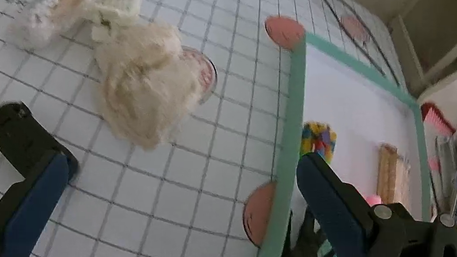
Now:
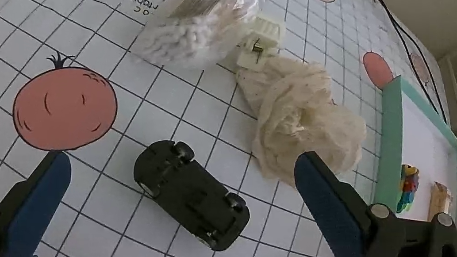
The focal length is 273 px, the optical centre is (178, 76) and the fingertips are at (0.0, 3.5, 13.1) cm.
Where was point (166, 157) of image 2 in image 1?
[8, 114]
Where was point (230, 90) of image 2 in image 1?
[87, 63]
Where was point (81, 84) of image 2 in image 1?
out of view
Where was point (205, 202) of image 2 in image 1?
[32, 147]
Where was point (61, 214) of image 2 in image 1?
out of view
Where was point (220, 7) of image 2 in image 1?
out of view
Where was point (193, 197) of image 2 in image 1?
[26, 145]
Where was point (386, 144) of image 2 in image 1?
[292, 105]
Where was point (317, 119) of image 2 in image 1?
[149, 73]
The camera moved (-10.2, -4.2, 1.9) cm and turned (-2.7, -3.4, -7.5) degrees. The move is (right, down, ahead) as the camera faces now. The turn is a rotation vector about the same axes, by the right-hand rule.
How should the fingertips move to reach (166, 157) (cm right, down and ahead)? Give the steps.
In image 1: (8, 114)
Lens distortion: too large to triangulate
Estimated depth ≈ 15.0 cm
Right of the camera ≈ -0.7 cm
Down from the camera ≈ 4.6 cm
Offset = (right, down, depth) − fingertips = (-0.7, 4.6, 15.0) − (0.0, 3.5, 13.1) = (-0.7, 1.1, 1.9) cm
Between the fingers? no
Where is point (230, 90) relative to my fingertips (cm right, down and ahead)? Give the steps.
In image 1: (87, 63)
Lens distortion: small
Without the rotation = (87, 63) rotated by (2.7, 3.4, 7.5) degrees = (108, 40)
Disparity in x = 108 − 230 = -122 px
Pixels from centre = 108 − 178 = -70 px
Depth = (focal length × move right − pixels from centre × move ahead) ÷ disparity = (273 × (-10.2) − (-70) × 1.9) ÷ (-122) = (-2784.6 − (-133)) ÷ (-122) = -2651.6 ÷ (-122) = 21.7 cm
Right of the camera = (x − centre x) × depth ÷ focal length = (230 − 178) × 21.7 ÷ 273 = 4.1 cm
Down from the camera = (y − centre y) × depth ÷ focal length = (90 − 76) × 21.7 ÷ 273 = 1.1 cm
Offset = (right, down, depth) − fingertips = (4.1, 1.1, 21.7) − (0.0, 3.5, 13.1) = (4.1, -2.4, 8.6) cm
Between the fingers? no
